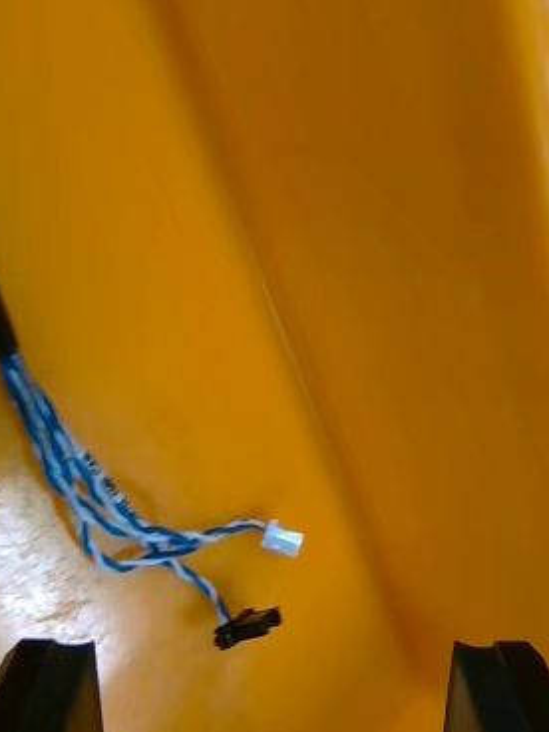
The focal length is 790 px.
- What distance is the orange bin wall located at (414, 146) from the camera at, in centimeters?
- ~11.9 cm.
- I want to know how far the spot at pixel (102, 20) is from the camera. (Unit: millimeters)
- ~125 mm.
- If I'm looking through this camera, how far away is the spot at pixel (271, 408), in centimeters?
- ~17.0 cm.
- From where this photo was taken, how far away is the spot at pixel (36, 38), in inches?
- ~4.7 in.
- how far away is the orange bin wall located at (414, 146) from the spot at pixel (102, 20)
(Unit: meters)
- ~0.056 m.
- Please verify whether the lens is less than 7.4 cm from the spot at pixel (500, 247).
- No.
